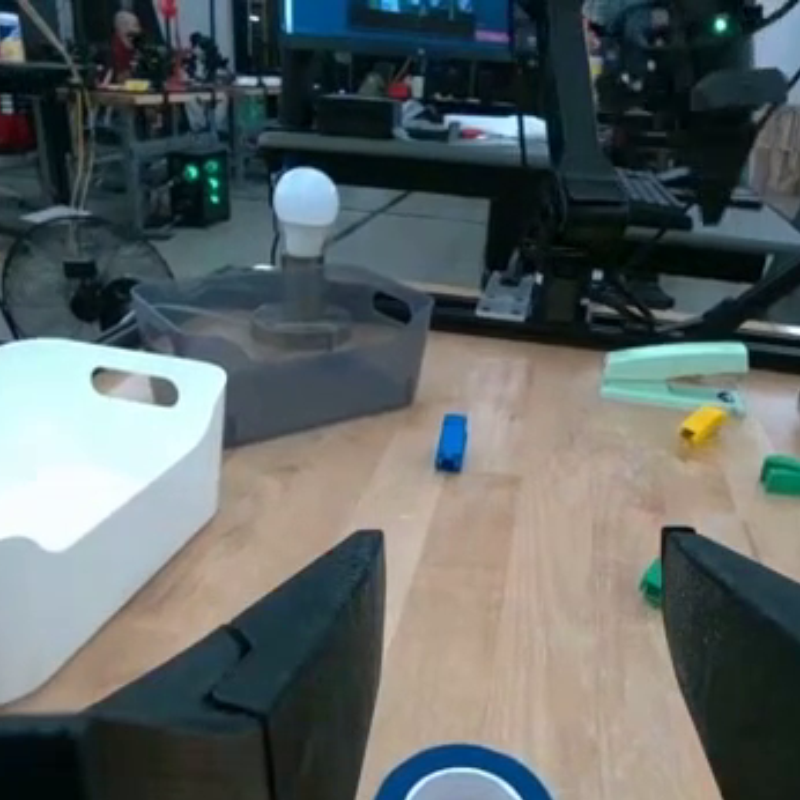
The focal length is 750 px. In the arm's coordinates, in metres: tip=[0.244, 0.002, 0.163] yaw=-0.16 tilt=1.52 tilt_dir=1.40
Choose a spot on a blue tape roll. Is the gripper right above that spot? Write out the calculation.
Blue tape roll: at (456, 794)
Spot straight below the gripper: below the picture
Error right in the picture ≈ 0.005 m
Error up in the picture ≈ 0.090 m
Picture right, in the arm's axes = (cos(yaw), sin(yaw)) = (cos(-0.16), sin(-0.16)) = (0.987, -0.159)
Picture up, in the arm's axes = (-sin(yaw), cos(yaw)) = (0.159, 0.987)
Move = error right × picture right + error up × picture up = 0.005 × (0.987, -0.159) + 0.090 × (0.159, 0.987) = (0.019, 0.088) m
Target = tip + move = (0.244, 0.002) + (0.019, 0.088) = (0.263, 0.090) m
Length of the move = √(0.019² + 0.088²) = 0.090 m
Lined up (within 0.02 m)? 0.090 ≥ 0.02, so no
